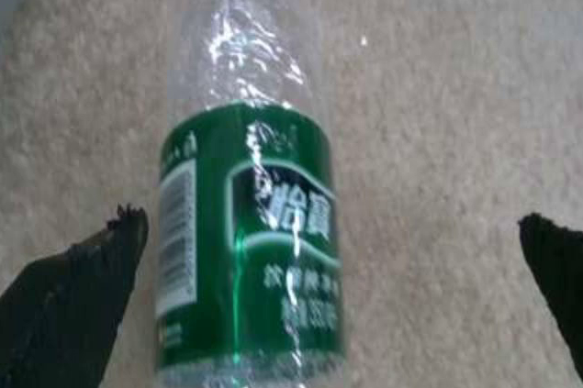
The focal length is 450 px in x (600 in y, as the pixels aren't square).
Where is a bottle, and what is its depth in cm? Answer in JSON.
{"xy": [252, 376], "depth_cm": 10.9}
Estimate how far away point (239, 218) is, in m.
0.118
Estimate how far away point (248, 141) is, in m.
0.124
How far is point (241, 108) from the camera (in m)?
0.128
